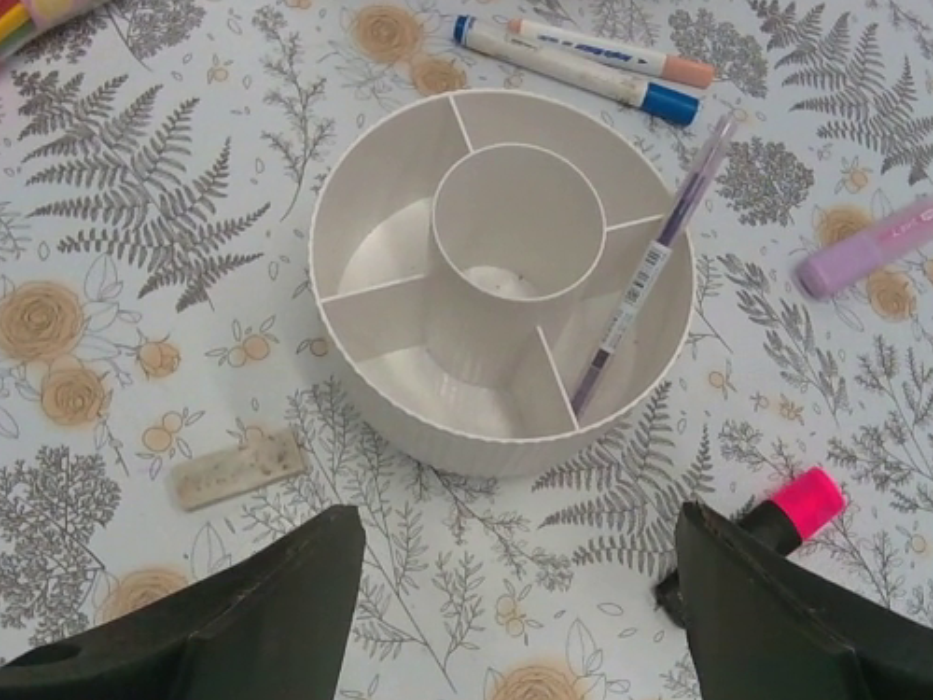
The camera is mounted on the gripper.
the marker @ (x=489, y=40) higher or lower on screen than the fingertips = higher
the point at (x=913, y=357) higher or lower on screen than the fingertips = higher
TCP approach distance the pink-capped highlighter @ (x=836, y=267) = 239 millimetres
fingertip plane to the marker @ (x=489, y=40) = 342 millimetres
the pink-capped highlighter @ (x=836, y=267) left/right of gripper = right
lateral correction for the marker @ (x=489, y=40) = left
